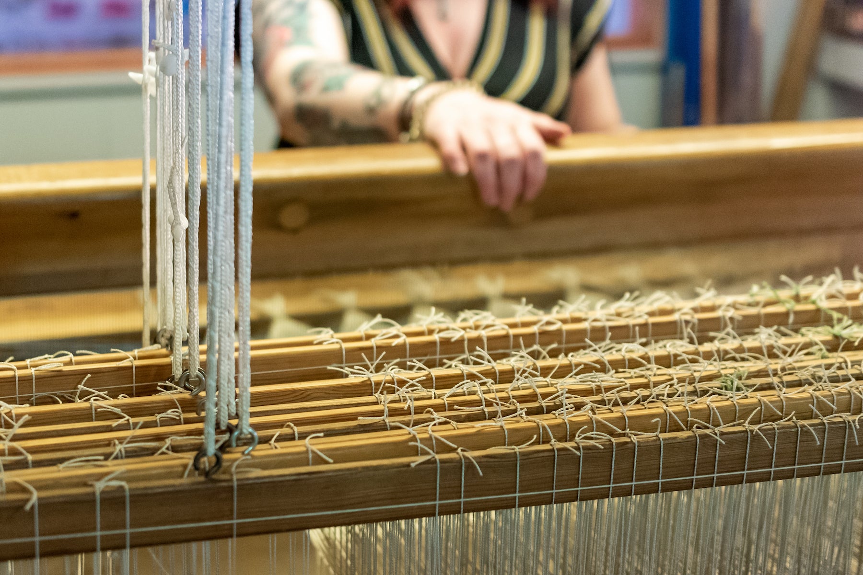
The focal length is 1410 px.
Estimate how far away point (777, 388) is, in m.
0.967
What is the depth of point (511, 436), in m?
0.899
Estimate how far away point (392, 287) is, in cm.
117.4
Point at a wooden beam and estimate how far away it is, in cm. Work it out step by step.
Position in the image: (417, 348)
Edge pixels: (0, 390), (858, 306)
Apparent span = sqrt((858 - 0)^2 + (390 - 306)^2) = 862 px
Physical span ≈ 62.2 cm
Depth = focal length * physical span / apparent span = 1410 * 62.2 / 862 = 101.7 cm
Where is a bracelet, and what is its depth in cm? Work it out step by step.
Position in the image: (431, 99)
Edge pixels: (401, 135), (466, 79)
Apparent span = sqrt((466 - 401)^2 + (135 - 79)^2) = 86 px
Physical span ≈ 7.7 cm
Depth = focal length * physical span / apparent span = 1410 * 7.7 / 86 = 126.2 cm
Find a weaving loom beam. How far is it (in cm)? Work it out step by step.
Position in the image: (441, 383)
Edge pixels: (0, 419), (858, 347)
Apparent span = sqrt((858 - 0)^2 + (419 - 347)^2) = 861 px
Physical span ≈ 59.4 cm
Depth = focal length * physical span / apparent span = 1410 * 59.4 / 861 = 97.3 cm
